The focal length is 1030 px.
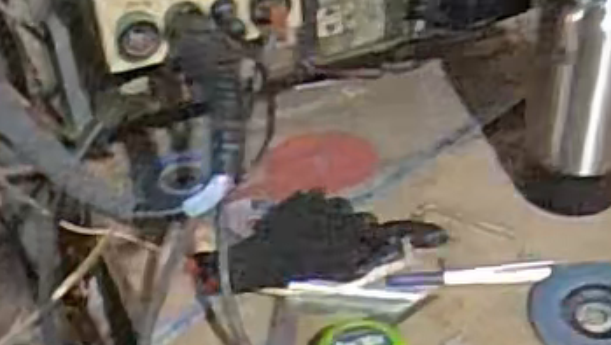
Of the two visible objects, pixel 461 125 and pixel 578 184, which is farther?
pixel 461 125

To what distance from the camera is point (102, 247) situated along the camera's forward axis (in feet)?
3.001

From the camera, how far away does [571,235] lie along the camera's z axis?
88.0cm

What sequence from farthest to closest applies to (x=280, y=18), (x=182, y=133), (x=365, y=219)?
(x=182, y=133), (x=365, y=219), (x=280, y=18)

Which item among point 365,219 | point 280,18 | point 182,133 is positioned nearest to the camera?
point 280,18

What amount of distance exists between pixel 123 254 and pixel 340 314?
0.192 meters

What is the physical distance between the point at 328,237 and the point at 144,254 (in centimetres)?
15.4

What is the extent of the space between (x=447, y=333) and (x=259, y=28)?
272 millimetres

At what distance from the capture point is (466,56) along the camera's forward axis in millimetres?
1117

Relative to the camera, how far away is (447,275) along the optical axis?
2.768ft

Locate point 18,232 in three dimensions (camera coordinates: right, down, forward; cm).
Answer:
(-32.2, 6.7, 115.9)

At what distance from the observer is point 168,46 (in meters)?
0.753

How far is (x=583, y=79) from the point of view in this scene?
2.691ft

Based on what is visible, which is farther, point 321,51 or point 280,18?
point 321,51

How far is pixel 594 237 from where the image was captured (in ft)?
2.881

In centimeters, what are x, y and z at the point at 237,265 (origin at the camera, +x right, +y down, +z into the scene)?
(-5.6, 7.6, 85.0)

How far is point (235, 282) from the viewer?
2.762 feet

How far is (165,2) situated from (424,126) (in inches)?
14.62

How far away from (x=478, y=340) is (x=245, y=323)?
0.596 feet

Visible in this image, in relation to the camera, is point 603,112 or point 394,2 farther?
point 394,2

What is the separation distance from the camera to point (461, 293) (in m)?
0.827

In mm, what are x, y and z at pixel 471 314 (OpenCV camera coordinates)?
(131, 112, 813)

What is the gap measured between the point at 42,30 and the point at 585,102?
456mm
